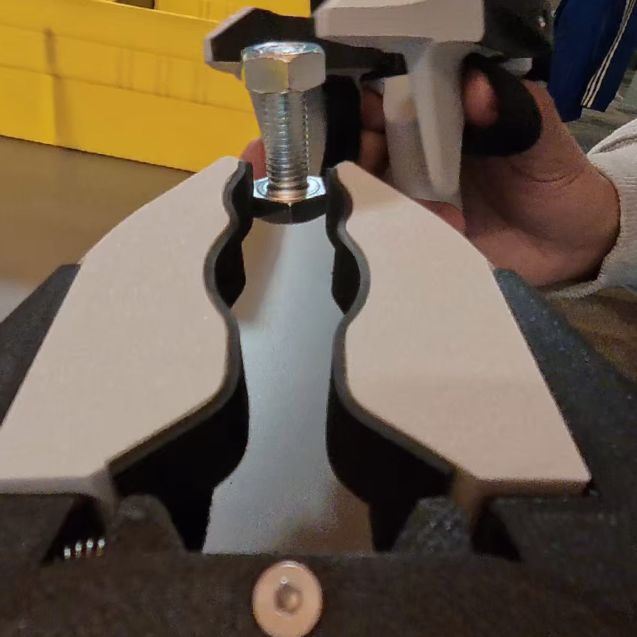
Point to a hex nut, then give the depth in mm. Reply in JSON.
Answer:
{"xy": [288, 194], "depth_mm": 125}

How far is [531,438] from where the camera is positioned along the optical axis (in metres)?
0.072

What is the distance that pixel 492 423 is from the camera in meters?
0.074

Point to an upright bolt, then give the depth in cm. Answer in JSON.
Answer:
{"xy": [284, 111], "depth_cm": 11.5}

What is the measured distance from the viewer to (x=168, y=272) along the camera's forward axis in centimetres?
9.2

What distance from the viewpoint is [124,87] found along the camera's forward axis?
0.332 m

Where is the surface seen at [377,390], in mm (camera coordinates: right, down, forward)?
(7, 8, 77)

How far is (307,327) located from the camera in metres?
0.277

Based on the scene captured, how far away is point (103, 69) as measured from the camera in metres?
0.324

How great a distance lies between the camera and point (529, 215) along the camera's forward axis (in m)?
0.248

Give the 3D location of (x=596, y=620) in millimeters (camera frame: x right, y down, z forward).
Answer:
(23, 24, 56)

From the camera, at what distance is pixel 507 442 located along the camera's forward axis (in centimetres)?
7.2
